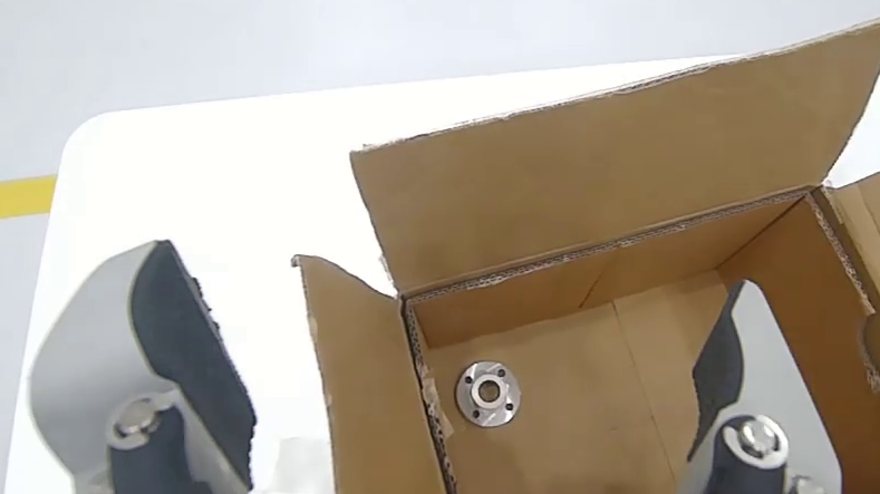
Q1. Estimate the distance between the camera and the small metal flange. No need to be exact.
A1. 0.47m.

Q2. Check whether the width of the small metal flange is under 0.095m. (yes/no)
A2. Yes.

